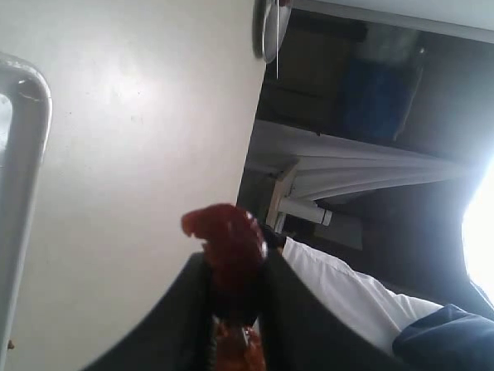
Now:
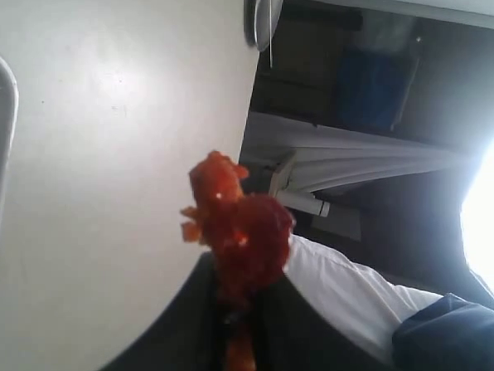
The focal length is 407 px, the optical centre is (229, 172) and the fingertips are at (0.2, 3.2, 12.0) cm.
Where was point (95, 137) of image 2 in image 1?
[114, 145]
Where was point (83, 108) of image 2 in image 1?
[105, 118]
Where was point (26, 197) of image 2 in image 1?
[53, 200]
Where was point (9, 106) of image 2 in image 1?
[44, 117]
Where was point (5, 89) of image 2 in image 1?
[41, 101]
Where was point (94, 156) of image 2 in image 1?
[112, 163]
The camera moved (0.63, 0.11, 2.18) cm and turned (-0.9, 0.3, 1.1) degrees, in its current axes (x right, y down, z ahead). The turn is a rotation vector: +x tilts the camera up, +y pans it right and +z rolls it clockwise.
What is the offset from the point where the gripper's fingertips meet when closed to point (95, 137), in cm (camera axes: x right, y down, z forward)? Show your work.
Same point in image 1: (114, 145)
Lens distortion: small
Without the rotation = (114, 145) rotated by (0.9, -0.3, -1.1) degrees = (111, 141)
Disparity in x = 111 − 95 = 16 px
Pixels from centre = 111 − 229 = -118 px
Depth = (focal length × move right − pixels from centre × move ahead) / disparity = (407 × 0.63 − (-118) × 2.18) / 16 = (256.41 − (-257.24)) / 16 = 513.65 / 16 = 32.1 cm
Right of the camera = (x − centre x) × depth / focal length = (95 − 229) × 32.1 / 407 = -10.6 cm
Down from the camera = (y − centre y) × depth / focal length = (137 − 172) × 32.1 / 407 = -2.8 cm
Offset = (right, down, depth) − fingertips = (-10.6, -2.8, 32.1) − (0.2, 3.2, 12.0) = (-10.8, -6.0, 20.1) cm
Between the fingers? no
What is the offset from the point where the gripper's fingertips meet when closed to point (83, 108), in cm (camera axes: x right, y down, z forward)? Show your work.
Same point in image 1: (105, 118)
Lens distortion: small
Without the rotation = (105, 118) rotated by (0.9, -0.3, -1.1) degrees = (101, 114)
Disparity in x = 101 − 83 = 18 px
Pixels from centre = 101 − 229 = -128 px
Depth = (focal length × move right − pixels from centre × move ahead) / disparity = (407 × 0.63 − (-128) × 2.18) / 18 = (256.41 − (-279.04)) / 18 = 535.45 / 18 = 29.7 cm
Right of the camera = (x − centre x) × depth / focal length = (83 − 229) × 29.7 / 407 = -10.7 cm
Down from the camera = (y − centre y) × depth / focal length = (108 − 172) × 29.7 / 407 = -4.7 cm
Offset = (right, down, depth) − fingertips = (-10.7, -4.7, 29.7) − (0.2, 3.2, 12.0) = (-10.9, -7.9, 17.7) cm
Between the fingers? no
